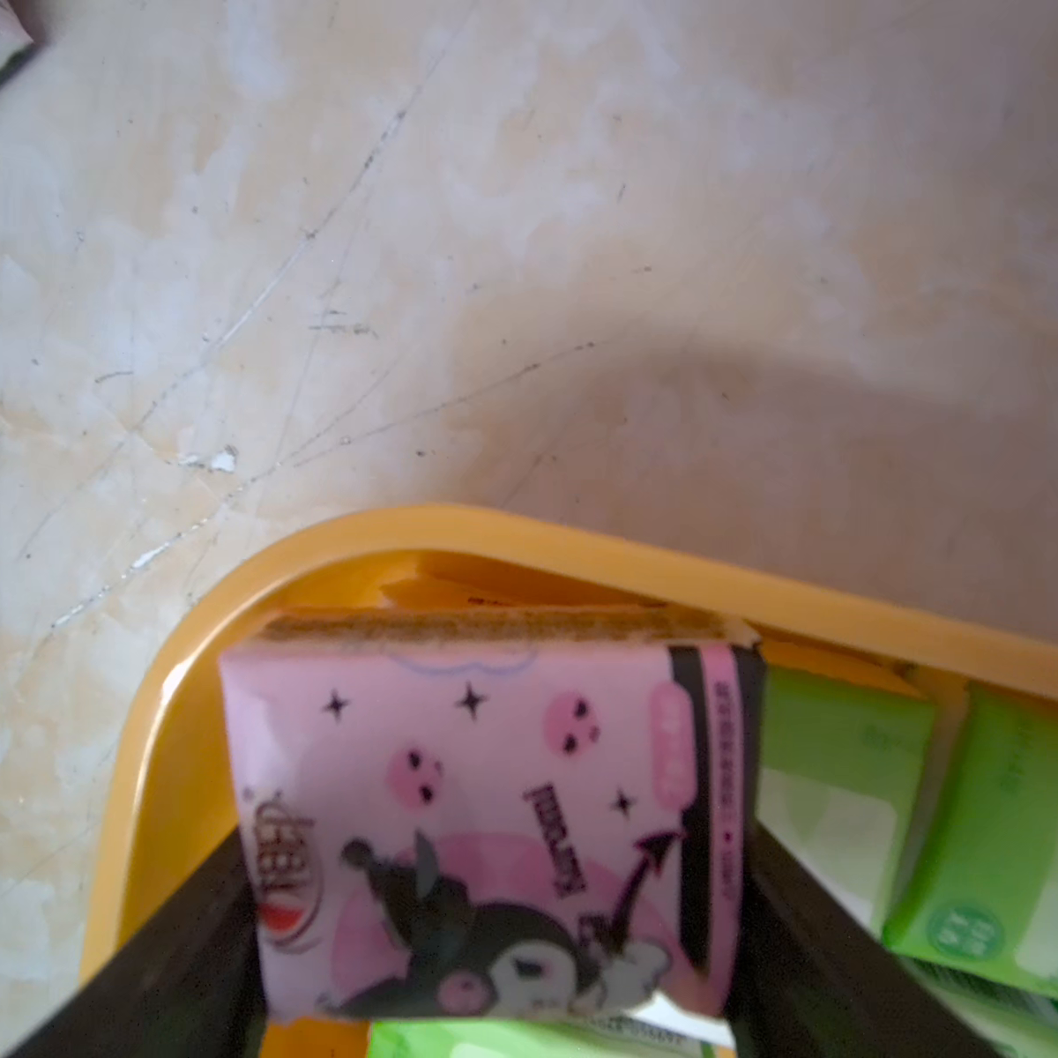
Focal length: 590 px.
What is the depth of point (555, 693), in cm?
7.2
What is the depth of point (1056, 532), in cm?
13.5
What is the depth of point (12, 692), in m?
0.162
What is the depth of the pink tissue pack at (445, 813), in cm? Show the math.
Real size ≈ 6.3 cm
Edge pixels: (239, 816), (746, 811)
Size in the image = √((746 − 239)² + (816 − 811)²) = 507 px
Depth = focal length × real size ÷ size in the image = 590 × 6.3 ÷ 507 = 7.3 cm
